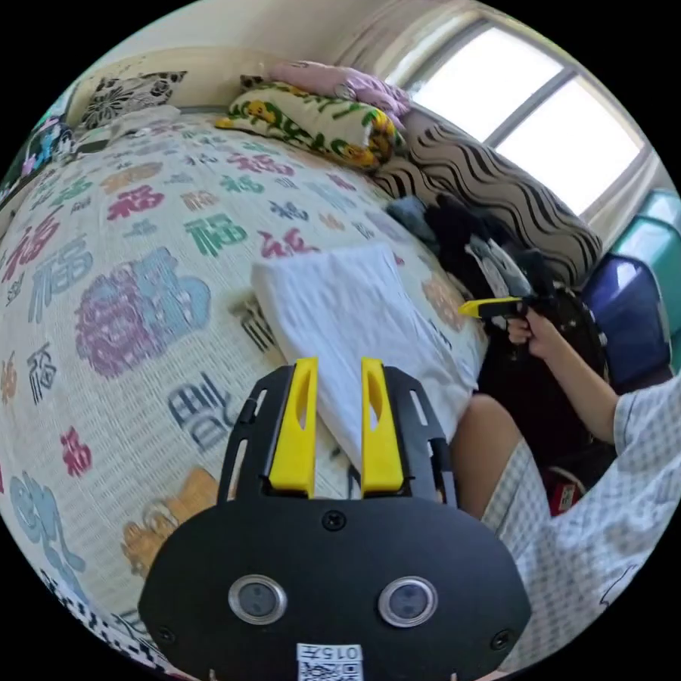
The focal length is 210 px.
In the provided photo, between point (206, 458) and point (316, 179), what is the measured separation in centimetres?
83.5

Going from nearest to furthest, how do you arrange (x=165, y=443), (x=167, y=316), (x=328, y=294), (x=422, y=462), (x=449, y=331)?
(x=422, y=462) < (x=165, y=443) < (x=167, y=316) < (x=328, y=294) < (x=449, y=331)

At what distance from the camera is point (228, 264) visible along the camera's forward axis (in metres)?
0.301

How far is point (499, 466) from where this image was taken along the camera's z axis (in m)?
0.296

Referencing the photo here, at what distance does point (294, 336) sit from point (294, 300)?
52 millimetres

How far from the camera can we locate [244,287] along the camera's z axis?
0.295m

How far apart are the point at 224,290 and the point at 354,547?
319mm

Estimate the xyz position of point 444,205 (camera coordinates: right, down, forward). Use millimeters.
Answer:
(412, -545, 701)

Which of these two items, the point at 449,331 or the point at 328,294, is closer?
the point at 328,294

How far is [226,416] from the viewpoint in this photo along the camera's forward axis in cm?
21.0

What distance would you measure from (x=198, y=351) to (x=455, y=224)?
0.895 meters

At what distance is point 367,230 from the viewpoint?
0.571 metres

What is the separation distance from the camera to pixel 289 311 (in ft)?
0.928

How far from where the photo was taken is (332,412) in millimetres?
263

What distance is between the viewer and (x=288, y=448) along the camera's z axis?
0.069 meters

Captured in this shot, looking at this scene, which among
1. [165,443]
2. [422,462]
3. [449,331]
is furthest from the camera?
[449,331]

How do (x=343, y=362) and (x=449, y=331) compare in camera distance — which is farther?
(x=449, y=331)

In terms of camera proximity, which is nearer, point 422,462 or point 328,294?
point 422,462

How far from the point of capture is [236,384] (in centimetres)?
23.1

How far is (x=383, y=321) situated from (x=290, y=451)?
321 millimetres

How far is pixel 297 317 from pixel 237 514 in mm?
260

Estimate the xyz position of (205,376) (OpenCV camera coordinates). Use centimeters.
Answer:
(-15.7, 4.0, 21.7)

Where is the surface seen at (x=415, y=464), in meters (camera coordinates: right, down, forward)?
(0.026, 0.042, 0.063)
